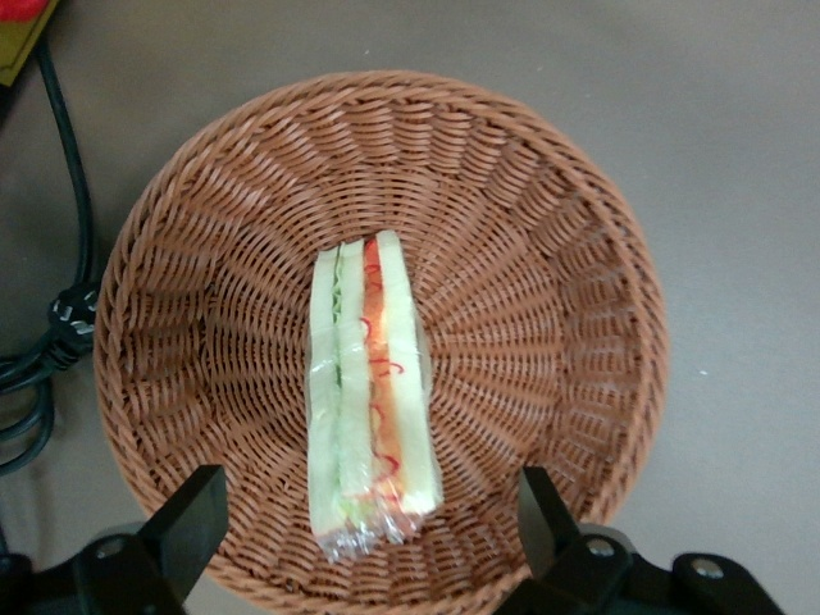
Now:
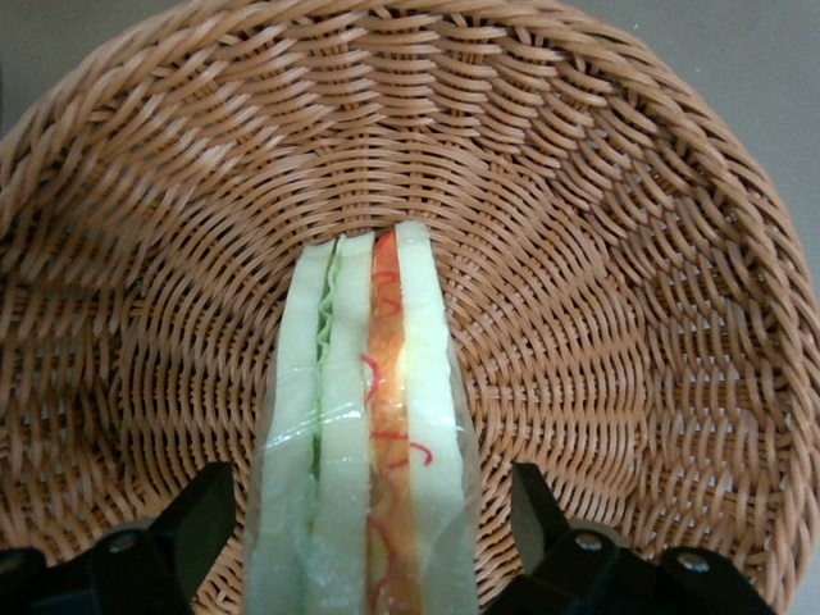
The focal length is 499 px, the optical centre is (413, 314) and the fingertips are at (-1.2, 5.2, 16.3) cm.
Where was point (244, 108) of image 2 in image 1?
[270, 166]
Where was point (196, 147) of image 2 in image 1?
[242, 194]
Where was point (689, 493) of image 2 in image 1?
[590, 395]
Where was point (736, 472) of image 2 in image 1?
[615, 378]
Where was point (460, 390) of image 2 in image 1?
[423, 335]
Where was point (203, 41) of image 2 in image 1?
[244, 134]
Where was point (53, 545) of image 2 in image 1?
[182, 452]
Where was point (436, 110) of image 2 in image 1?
[398, 151]
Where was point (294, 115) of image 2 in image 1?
[303, 165]
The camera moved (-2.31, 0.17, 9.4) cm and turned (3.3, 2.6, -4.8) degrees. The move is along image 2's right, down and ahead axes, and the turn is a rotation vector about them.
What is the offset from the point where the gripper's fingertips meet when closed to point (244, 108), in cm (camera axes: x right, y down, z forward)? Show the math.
Match in image 1: (270, 166)
Lens distortion: small
Corrected for the turn = (270, 166) rotated by (-3.3, -2.6, 4.8) degrees = (259, 183)
Parallax in y = 183 - 108 = 75 px
Pixels from centre = 183 - 314 = -131 px
Depth = (focal length * move down - pixels from centre * move ahead) / parallax = (499 * 0.17 - (-131) * 9.4) / 75 = (84.83 - (-1231.4)) / 75 = 1316.23 / 75 = 17.5 cm
Right of the camera = (x - centre x) * depth / focal length = (244 - 413) * 17.5 / 499 = -5.9 cm
Down from the camera = (y - centre y) * depth / focal length = (108 - 314) * 17.5 / 499 = -7.2 cm
Offset = (right, down, depth) - fingertips = (-5.9, -7.2, 17.5) - (-1.2, 5.2, 16.3) = (-4.7, -12.4, 1.2) cm
Would the fingertips close on that exact spot? no
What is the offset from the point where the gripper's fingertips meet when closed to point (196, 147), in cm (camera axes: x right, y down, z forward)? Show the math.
Match in image 1: (242, 194)
Lens distortion: small
Corrected for the turn = (242, 194) rotated by (-3.3, -2.6, 4.8) degrees = (228, 208)
Parallax in y = 208 - 147 = 61 px
Pixels from centre = 208 - 314 = -106 px
Depth = (focal length * move down - pixels from centre * move ahead) / parallax = (499 * 0.17 - (-106) * 9.4) / 61 = (84.83 - (-996.4)) / 61 = 1081.23 / 61 = 17.7 cm
Right of the camera = (x - centre x) * depth / focal length = (196 - 413) * 17.7 / 499 = -7.7 cm
Down from the camera = (y - centre y) * depth / focal length = (147 - 314) * 17.7 / 499 = -5.9 cm
Offset = (right, down, depth) - fingertips = (-7.7, -5.9, 17.7) - (-1.2, 5.2, 16.3) = (-6.5, -11.1, 1.4) cm
Would the fingertips close on that exact spot? no
